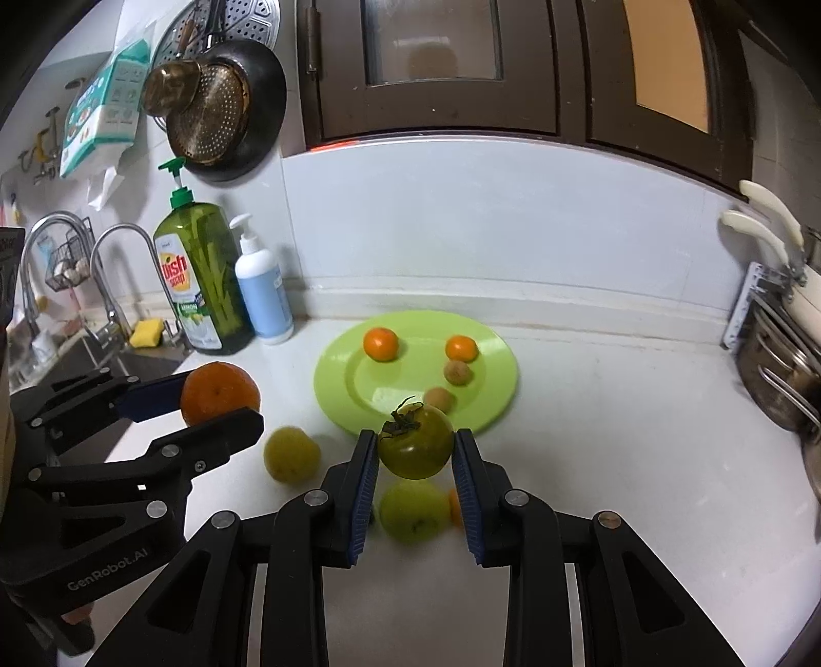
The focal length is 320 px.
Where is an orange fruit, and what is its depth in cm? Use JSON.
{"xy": [215, 390], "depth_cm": 12.0}
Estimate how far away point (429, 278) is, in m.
0.422
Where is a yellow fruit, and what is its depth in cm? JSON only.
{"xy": [292, 457], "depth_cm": 22.6}
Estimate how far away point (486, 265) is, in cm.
39.6
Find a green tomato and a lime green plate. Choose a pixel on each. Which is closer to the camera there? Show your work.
Green tomato: pixel (414, 448), depth ≈ 10.7 cm
Lime green plate: pixel (357, 390), depth ≈ 33.4 cm
Compare the depths: 10.7 < 33.4
Closer: green tomato
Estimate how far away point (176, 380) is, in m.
0.125
